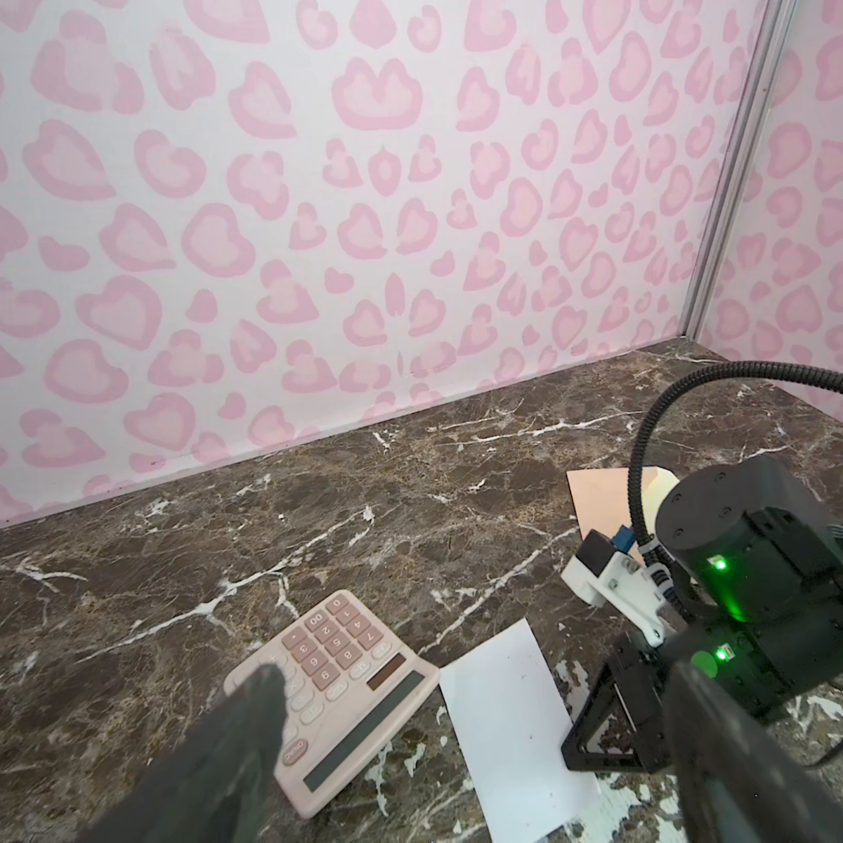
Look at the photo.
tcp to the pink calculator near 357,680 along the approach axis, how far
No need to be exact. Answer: About 18 centimeters
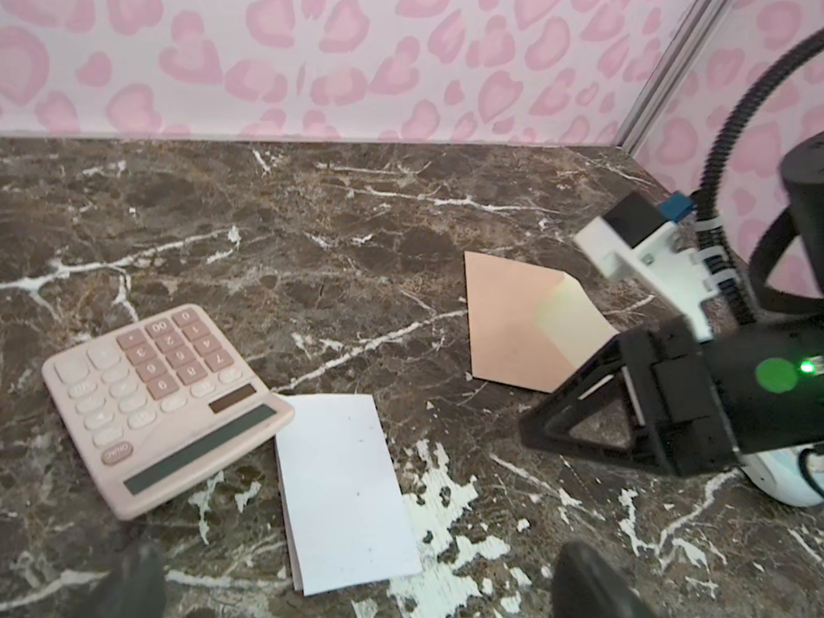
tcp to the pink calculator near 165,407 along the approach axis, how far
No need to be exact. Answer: About 22 centimeters
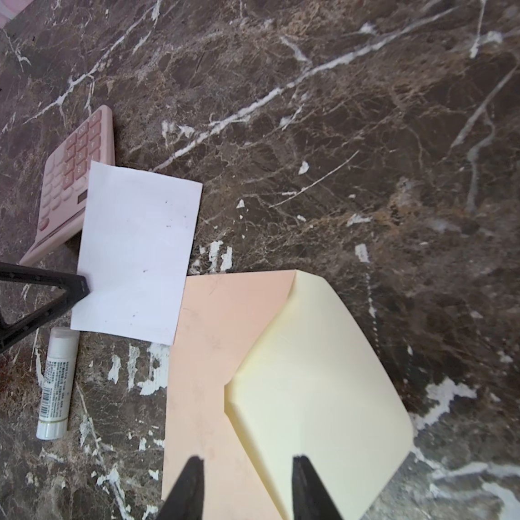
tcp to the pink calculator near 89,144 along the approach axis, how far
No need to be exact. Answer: About 27 centimeters
